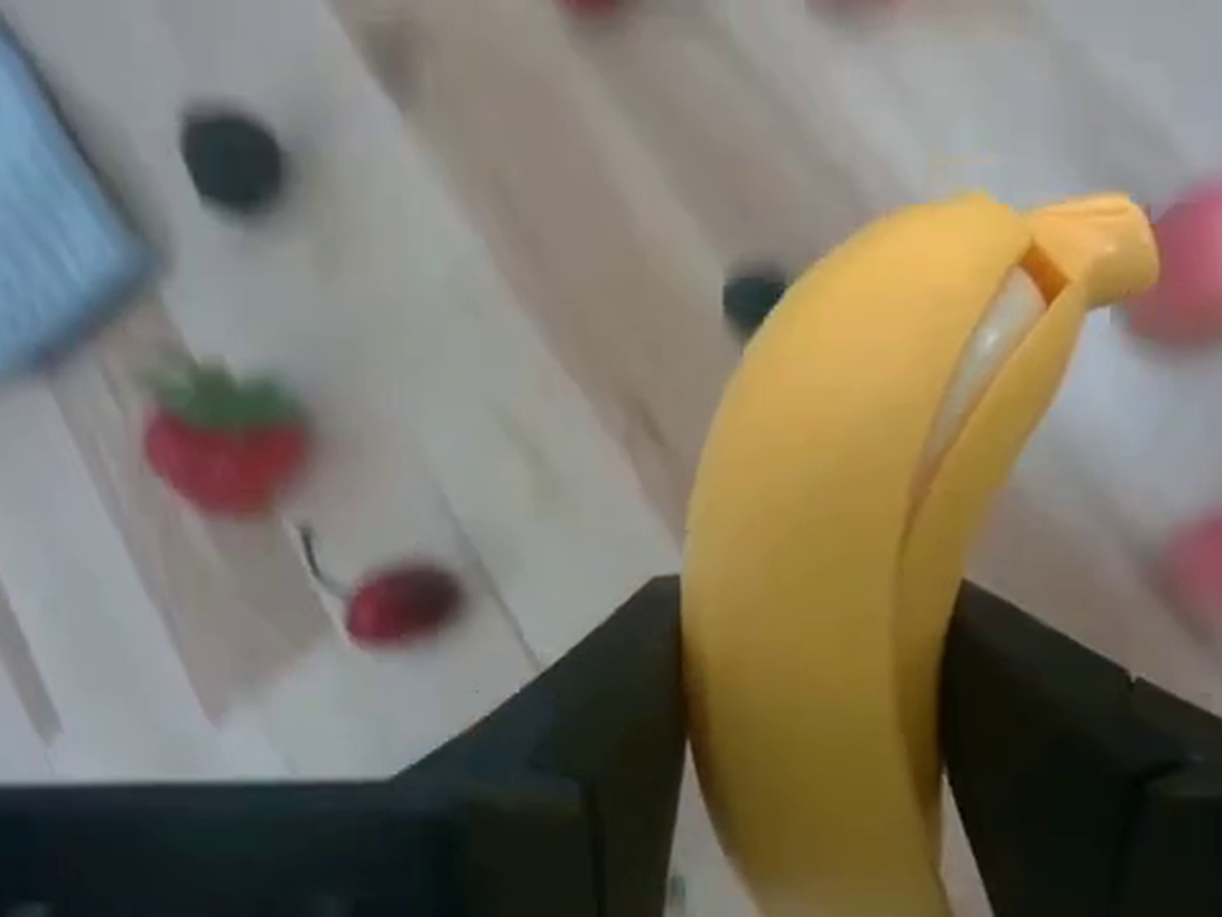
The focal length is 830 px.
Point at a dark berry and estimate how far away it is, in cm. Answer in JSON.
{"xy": [227, 143], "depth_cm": 20.9}
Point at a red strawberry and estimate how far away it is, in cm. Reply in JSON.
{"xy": [227, 436], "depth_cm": 19.4}
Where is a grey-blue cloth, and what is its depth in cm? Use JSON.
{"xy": [29, 258], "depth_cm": 22.8}
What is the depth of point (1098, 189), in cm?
17.0
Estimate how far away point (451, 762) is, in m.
0.06
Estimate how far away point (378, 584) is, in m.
0.18
